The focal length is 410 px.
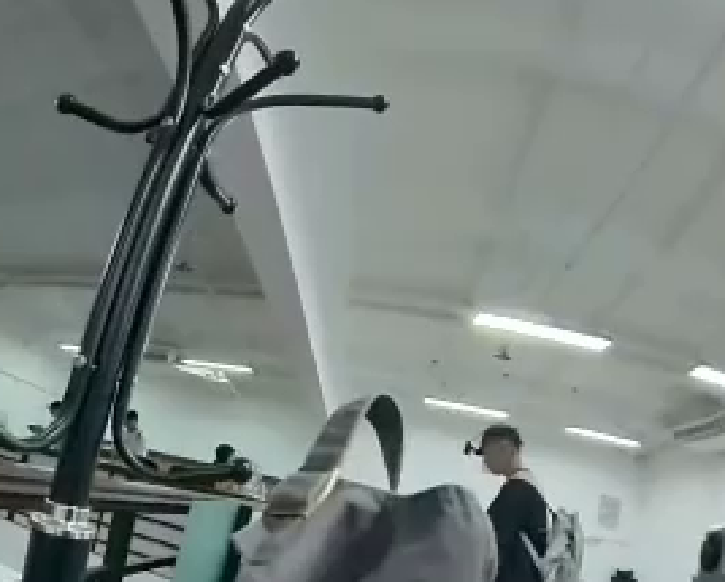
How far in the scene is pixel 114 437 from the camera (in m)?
0.254

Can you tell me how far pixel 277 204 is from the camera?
5.559 ft

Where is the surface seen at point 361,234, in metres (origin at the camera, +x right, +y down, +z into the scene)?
(-0.008, -0.514, 3.938)

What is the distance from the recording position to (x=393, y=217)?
3744 millimetres

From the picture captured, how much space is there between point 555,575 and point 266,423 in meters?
4.439

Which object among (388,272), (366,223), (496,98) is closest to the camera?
(496,98)

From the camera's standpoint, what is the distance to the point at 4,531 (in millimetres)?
2575

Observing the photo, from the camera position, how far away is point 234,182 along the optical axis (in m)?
1.586

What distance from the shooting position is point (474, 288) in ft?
14.401

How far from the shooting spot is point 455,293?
4527 millimetres

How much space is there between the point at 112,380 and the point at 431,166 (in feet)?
10.564

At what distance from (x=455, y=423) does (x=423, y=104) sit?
4651 millimetres

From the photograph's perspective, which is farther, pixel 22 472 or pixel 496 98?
pixel 496 98

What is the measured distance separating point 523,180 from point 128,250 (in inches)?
131.00

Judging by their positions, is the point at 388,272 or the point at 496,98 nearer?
the point at 496,98

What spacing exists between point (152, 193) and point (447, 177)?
10.438 feet

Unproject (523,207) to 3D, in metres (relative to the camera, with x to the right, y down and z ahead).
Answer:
(1.260, -0.691, 3.442)

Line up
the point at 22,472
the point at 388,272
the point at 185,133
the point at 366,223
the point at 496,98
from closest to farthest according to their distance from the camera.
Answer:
the point at 185,133 → the point at 22,472 → the point at 496,98 → the point at 366,223 → the point at 388,272

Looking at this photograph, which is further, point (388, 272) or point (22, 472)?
point (388, 272)

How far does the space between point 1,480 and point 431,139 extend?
3119mm

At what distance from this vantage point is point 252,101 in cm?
45.2

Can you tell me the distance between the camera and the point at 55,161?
9.642 feet

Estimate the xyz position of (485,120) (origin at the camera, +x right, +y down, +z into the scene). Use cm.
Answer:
(81.3, -112.8, 285.8)
